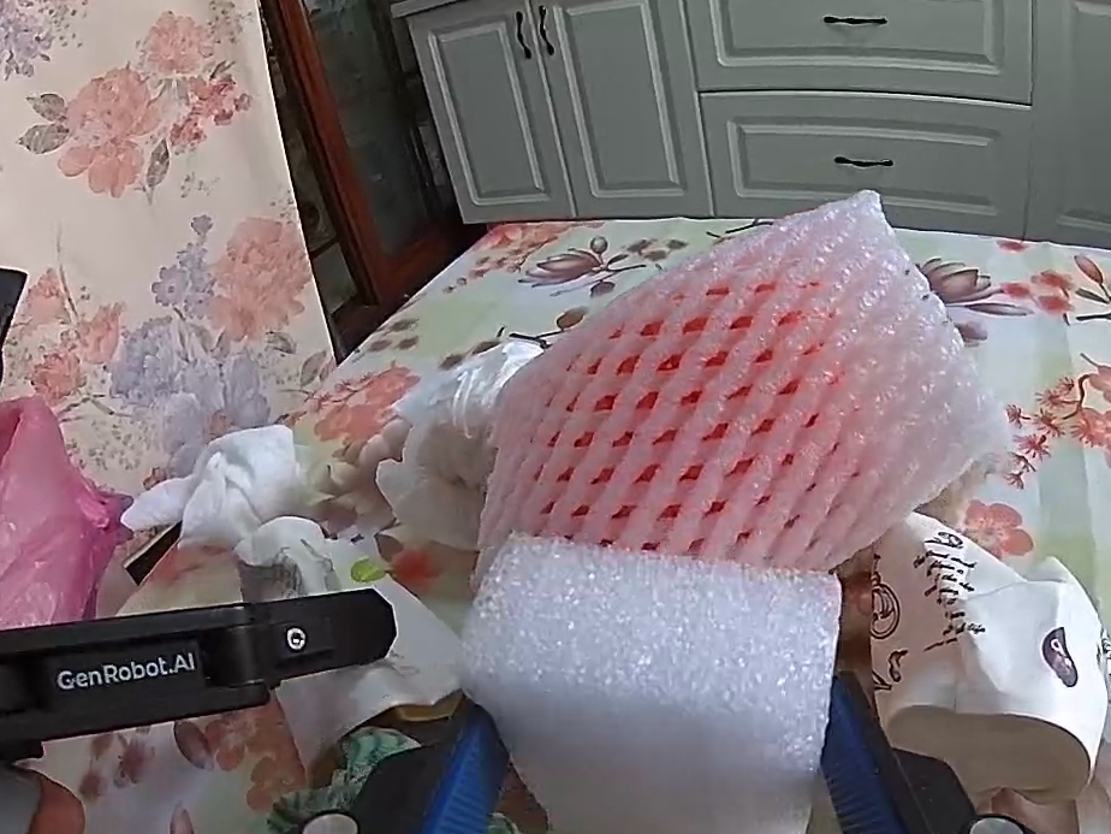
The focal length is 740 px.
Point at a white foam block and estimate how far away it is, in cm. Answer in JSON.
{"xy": [655, 691], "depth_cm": 9.6}
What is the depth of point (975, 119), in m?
1.304
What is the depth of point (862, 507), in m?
0.112
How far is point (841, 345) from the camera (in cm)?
11.1
